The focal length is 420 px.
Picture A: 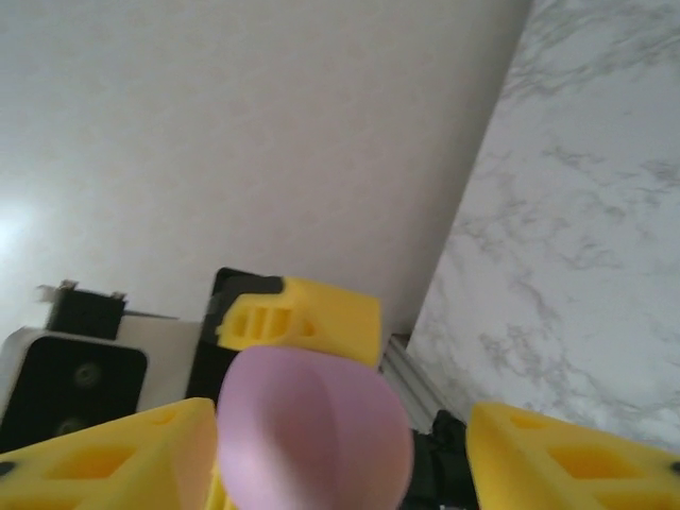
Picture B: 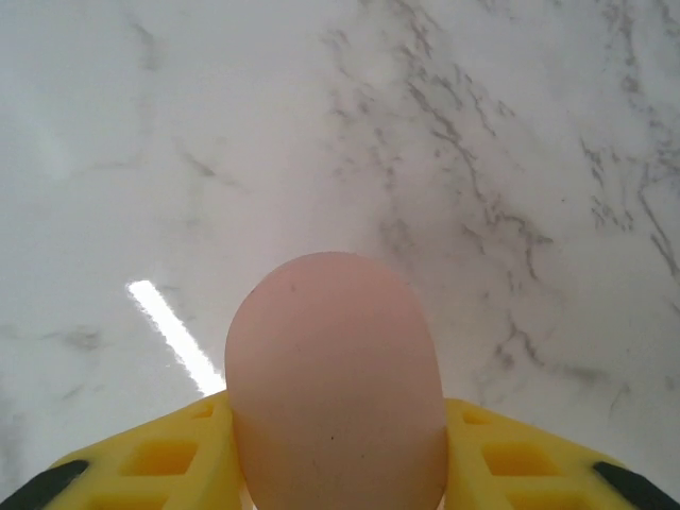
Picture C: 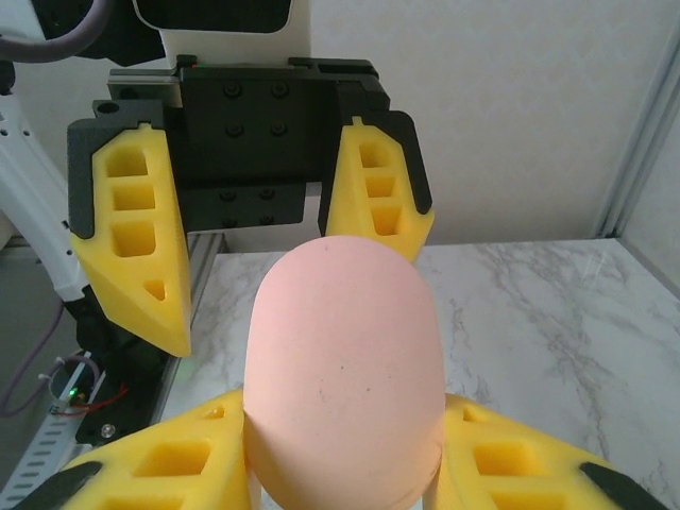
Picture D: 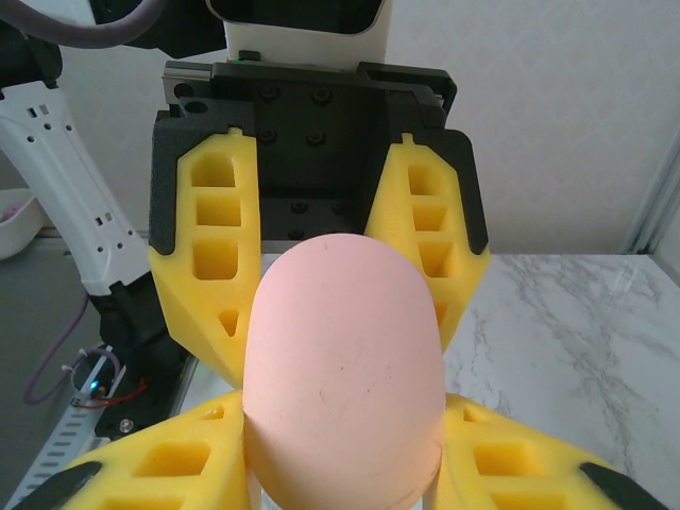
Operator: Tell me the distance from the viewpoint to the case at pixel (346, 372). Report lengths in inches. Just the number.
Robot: 3.1
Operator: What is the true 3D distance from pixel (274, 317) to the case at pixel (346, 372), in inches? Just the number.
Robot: 0.7
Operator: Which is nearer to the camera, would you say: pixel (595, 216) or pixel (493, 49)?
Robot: pixel (493, 49)
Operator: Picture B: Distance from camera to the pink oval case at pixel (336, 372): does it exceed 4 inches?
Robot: no
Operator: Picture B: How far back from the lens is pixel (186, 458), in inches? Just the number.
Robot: 2.8
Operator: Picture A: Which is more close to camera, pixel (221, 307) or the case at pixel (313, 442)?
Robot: case at pixel (313, 442)
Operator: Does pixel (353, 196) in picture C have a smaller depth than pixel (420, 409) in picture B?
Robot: no
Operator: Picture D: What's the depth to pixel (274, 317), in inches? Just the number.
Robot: 3.4
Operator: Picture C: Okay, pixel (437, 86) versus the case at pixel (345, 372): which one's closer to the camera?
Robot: case at pixel (345, 372)
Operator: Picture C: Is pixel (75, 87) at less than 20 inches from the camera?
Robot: no
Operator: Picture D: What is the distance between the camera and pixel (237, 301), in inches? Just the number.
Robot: 3.7
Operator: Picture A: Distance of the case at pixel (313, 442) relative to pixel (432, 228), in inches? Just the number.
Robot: 28.0
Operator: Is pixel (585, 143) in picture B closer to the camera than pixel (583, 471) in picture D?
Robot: no
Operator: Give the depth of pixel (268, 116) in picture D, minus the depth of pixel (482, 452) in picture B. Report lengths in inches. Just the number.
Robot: 2.4
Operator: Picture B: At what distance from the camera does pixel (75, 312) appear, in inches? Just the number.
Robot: 5.5
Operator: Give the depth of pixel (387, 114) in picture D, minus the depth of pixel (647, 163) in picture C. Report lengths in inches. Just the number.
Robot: -22.5
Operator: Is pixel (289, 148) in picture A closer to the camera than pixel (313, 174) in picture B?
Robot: no
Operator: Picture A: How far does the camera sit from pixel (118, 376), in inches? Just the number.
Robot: 5.7
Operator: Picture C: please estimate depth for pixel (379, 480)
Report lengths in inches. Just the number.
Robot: 2.9
